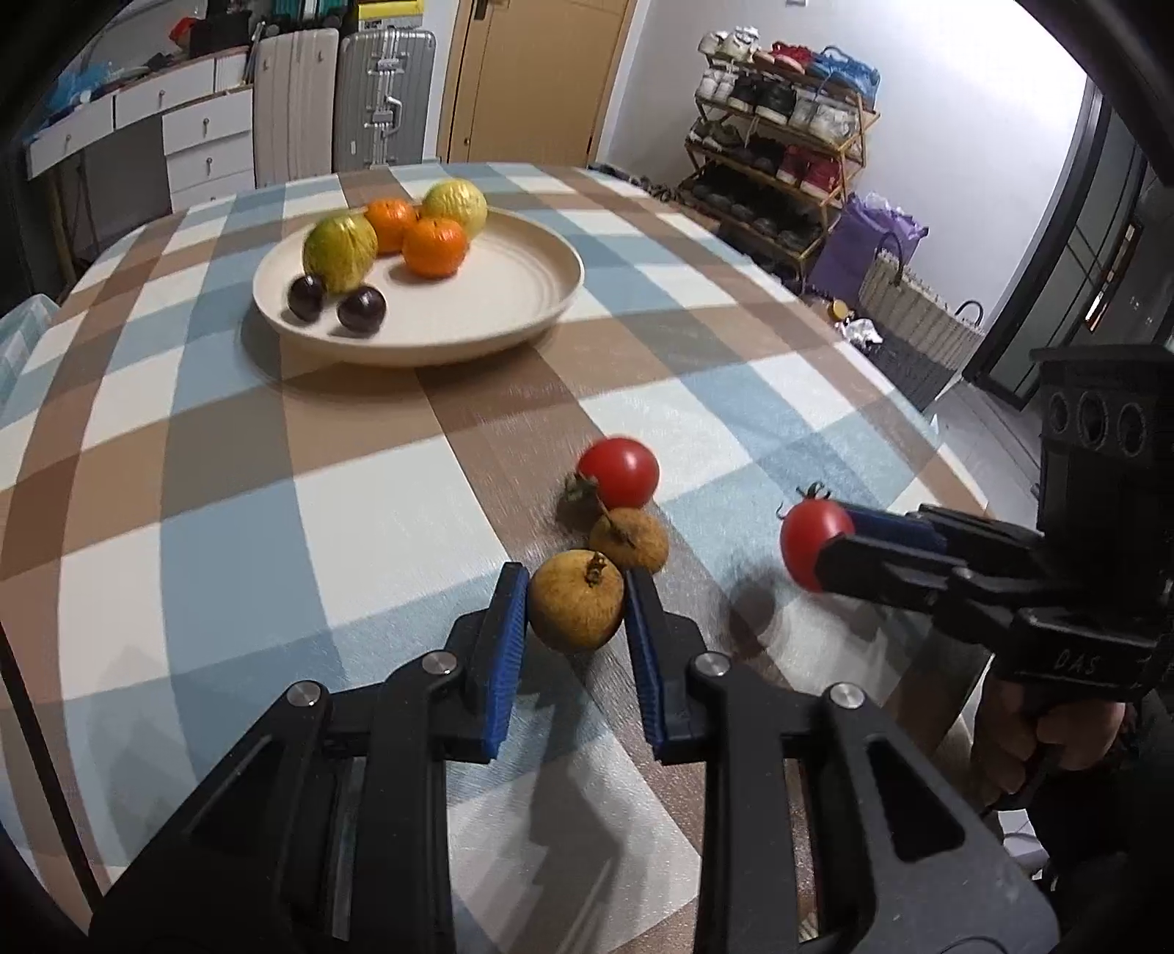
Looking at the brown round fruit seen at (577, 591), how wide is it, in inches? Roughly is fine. 1 inch.
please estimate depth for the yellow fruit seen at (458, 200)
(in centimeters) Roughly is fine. 26 centimeters.
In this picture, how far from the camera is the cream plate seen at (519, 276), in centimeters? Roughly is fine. 28 centimeters.
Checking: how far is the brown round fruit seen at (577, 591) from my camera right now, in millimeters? 112 millimeters.
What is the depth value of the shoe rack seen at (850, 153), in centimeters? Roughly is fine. 107 centimeters.
